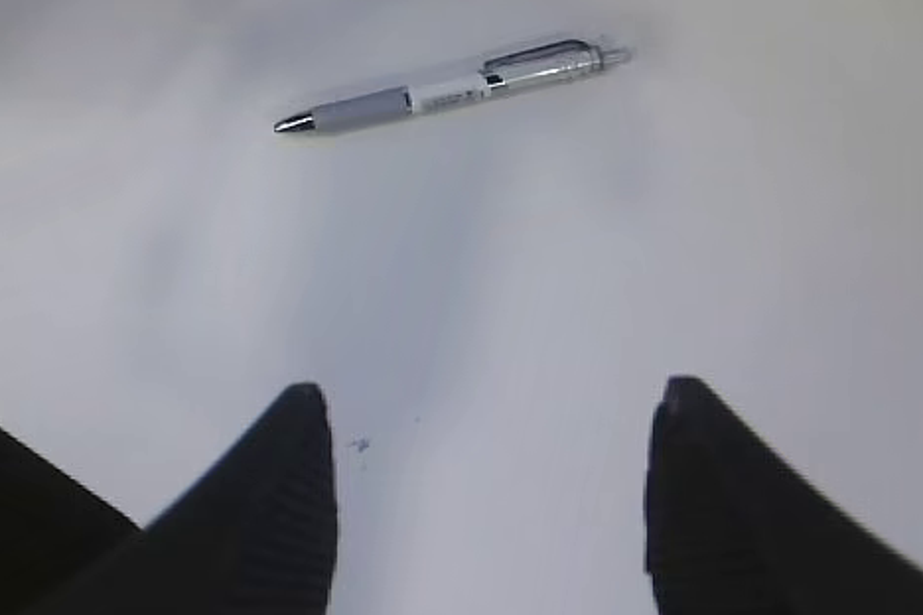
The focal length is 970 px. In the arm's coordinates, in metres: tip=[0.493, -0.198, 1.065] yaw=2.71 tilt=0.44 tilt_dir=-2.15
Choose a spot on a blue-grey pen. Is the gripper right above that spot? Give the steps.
Blue-grey pen: pixel (561, 64)
Where the gripper would land: (427, 275)
Error right in the image: about 0.056 m
Error up in the image: about 0.087 m
Image right, in the arm's axes = (cos(yaw), sin(yaw)) = (cos(2.71), sin(2.71)) = (-0.908, 0.418)
Image up, in the arm's axes = (-sin(yaw), cos(yaw)) = (-0.418, -0.908)
Move = error right * image right + error up * image up = 0.056 * (-0.908, 0.418) + 0.087 * (-0.418, -0.908) = (-0.087, -0.056) m
New position = tip + move = (0.493, -0.198) + (-0.087, -0.056) = (0.406, -0.254) m
Distance to move = sqrt((-0.087)^2 + (-0.056)^2) = 0.103 m
Lined up (within 0.02 m)? 0.103 >= 0.02, so no
